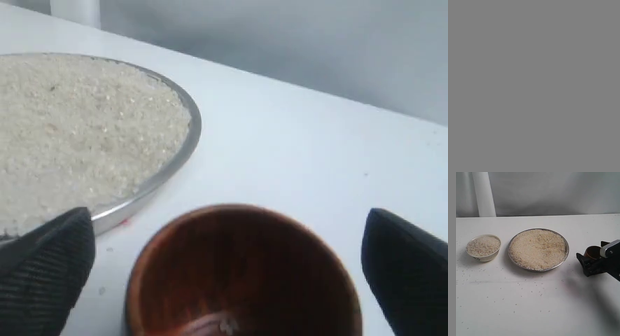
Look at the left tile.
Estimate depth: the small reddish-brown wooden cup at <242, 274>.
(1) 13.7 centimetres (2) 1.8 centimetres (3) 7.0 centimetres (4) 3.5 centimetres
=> 1
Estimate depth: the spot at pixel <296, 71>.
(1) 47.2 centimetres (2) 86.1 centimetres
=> 1
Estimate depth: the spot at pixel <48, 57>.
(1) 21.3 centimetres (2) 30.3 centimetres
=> 2
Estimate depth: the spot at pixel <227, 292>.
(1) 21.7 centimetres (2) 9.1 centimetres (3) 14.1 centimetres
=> 3
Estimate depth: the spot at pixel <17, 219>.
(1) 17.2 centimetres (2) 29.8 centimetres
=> 1
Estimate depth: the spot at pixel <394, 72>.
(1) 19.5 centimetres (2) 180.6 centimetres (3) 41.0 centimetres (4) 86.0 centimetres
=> 3
